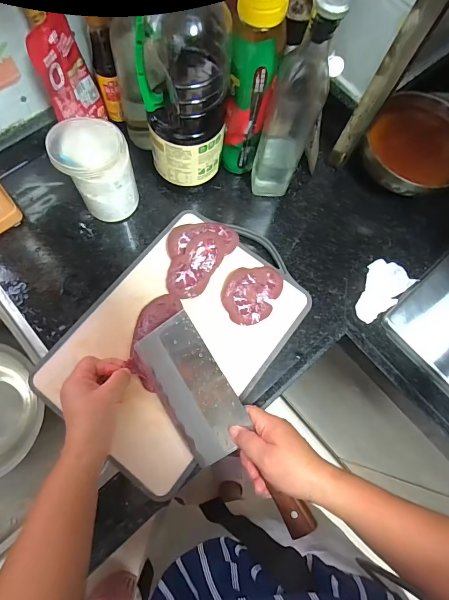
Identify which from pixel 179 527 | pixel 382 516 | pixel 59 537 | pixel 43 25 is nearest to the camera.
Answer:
pixel 59 537

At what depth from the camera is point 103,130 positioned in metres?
0.445

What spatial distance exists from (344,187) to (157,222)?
31.4 centimetres

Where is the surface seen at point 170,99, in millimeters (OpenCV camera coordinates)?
(-63, -234, 407)

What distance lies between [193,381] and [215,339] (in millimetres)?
70

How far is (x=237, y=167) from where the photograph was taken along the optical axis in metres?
0.562

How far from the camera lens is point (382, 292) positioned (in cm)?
53.1

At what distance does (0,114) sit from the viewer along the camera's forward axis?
0.480m

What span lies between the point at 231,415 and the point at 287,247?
27.6 cm

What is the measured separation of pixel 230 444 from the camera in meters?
0.392

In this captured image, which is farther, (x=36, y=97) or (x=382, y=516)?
(x=36, y=97)

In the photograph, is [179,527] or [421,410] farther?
[179,527]

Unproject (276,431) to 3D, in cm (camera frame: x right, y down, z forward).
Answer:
(5.4, 13.8, 36.1)

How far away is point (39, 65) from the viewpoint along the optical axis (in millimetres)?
417

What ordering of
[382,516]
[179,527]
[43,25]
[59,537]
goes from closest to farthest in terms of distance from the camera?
[59,537], [382,516], [43,25], [179,527]

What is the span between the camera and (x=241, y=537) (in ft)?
1.181

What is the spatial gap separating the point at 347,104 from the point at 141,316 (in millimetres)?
476

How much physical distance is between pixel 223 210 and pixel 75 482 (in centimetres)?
42.2

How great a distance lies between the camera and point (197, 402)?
16.10 inches

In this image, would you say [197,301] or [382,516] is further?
[197,301]

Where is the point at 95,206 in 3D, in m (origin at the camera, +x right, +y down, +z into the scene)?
(-0.188, -0.135, 0.493)

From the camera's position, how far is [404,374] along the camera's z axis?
0.499 metres

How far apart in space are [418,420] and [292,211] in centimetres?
36.3
